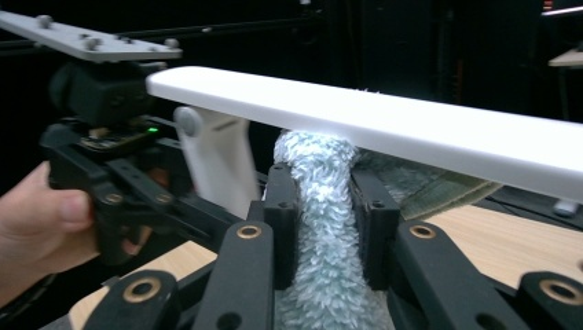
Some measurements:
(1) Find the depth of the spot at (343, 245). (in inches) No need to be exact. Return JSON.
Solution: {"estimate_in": 3}
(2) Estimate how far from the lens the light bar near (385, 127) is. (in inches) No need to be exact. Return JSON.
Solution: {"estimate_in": 4}
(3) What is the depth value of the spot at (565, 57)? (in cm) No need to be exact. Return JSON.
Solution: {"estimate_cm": 133}
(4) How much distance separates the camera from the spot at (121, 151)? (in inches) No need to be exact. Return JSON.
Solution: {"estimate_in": 7}
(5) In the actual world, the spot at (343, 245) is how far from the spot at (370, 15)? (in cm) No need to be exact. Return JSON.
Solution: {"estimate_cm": 175}
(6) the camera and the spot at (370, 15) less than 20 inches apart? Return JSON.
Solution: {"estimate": false}
